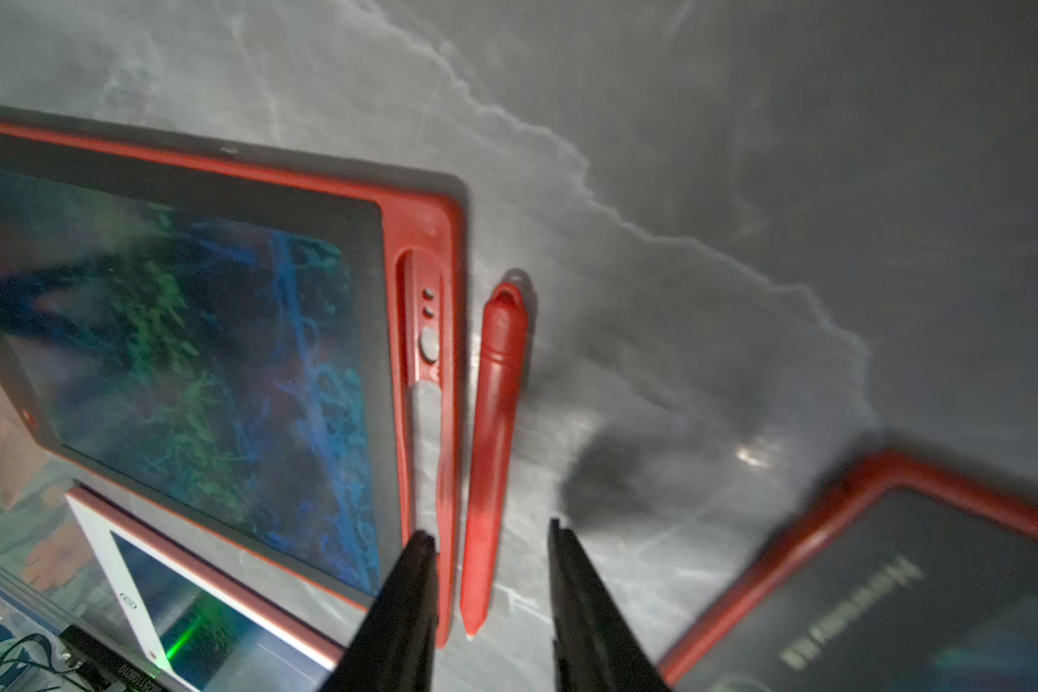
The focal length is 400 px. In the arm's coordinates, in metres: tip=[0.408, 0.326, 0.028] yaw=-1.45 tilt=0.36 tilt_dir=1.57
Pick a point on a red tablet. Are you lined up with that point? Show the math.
Red tablet: at (891, 595)
Going straight down, the gripper lands at: (470, 558)
Gap right in the picture ≈ 0.078 m
Gap up in the picture ≈ 0.014 m (measured parallel to the ground, though from here the point appears below the landing spot)
Picture right, in the arm's axes = (cos(yaw), sin(yaw)) = (cos(-1.45), sin(-1.45)) = (0.121, -0.993)
Picture up, in the arm's axes = (-sin(yaw), cos(yaw)) = (0.993, 0.121)
Move = gap right · picture right + gap up · picture up = 0.078 · (0.121, -0.993) + 0.014 · (0.993, 0.121) = (0.023, -0.076) m
New position = tip + move = (0.408, 0.326) + (0.023, -0.076) = (0.431, 0.250) m
Distance to move = √(0.023² + (-0.076)²) = 0.079 m
Lined up (within 0.02 m)? 0.079 ≥ 0.02, so no
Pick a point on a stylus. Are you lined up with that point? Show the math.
Stylus: at (504, 313)
Going straight down, the gripper lands at: (470, 558)
Gap right in the picture ≈ 0.004 m
Gap up in the picture ≈ 0.056 m
Picture right, in the arm's axes = (cos(yaw), sin(yaw)) = (cos(-1.45), sin(-1.45)) = (0.121, -0.993)
Picture up, in the arm's axes = (-sin(yaw), cos(yaw)) = (0.993, 0.121)
Move = gap right · picture right + gap up · picture up = 0.004 · (0.121, -0.993) + 0.056 · (0.993, 0.121) = (0.056, 0.003) m
New position = tip + move = (0.408, 0.326) + (0.056, 0.003) = (0.464, 0.329) m
Distance to move = √(0.056² + 0.003²) = 0.056 m
Lined up (within 0.02 m)? 0.056 ≥ 0.02, so no
